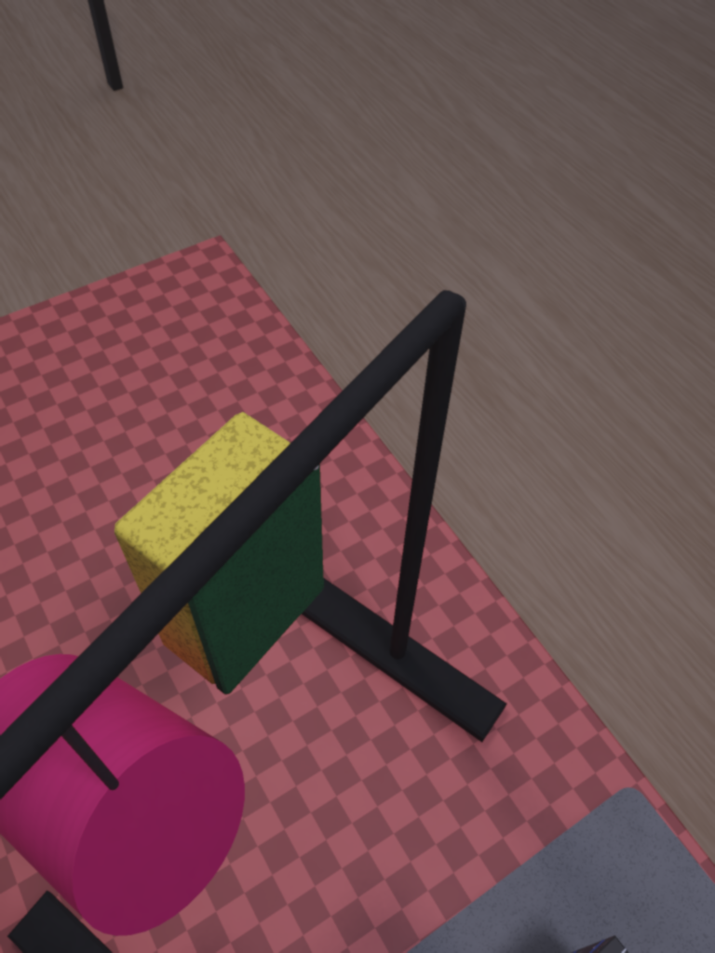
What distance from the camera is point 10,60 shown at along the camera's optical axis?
258.3cm

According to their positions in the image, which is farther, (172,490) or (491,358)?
(491,358)

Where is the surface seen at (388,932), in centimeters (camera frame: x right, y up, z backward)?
(1.8, -27.0, -49.3)

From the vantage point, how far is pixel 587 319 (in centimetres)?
200.4

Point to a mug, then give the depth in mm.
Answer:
[129,827], 286 mm

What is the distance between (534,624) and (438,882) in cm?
108.5

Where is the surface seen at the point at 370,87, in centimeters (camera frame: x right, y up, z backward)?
(3.8, 118.2, -253.9)

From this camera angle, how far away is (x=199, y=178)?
2278 mm

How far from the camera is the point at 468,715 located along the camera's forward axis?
1.822 ft

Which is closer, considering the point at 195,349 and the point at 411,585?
the point at 411,585

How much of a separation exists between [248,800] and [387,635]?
0.142 meters

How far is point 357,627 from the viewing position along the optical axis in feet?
1.932

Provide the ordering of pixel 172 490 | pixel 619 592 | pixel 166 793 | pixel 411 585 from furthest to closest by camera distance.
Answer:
1. pixel 619 592
2. pixel 411 585
3. pixel 166 793
4. pixel 172 490

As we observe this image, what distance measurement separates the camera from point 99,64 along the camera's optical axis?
2.581 metres

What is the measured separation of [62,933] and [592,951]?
0.294 m

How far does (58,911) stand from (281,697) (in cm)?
18.1

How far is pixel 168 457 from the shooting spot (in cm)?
68.3

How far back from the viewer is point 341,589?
0.608 metres
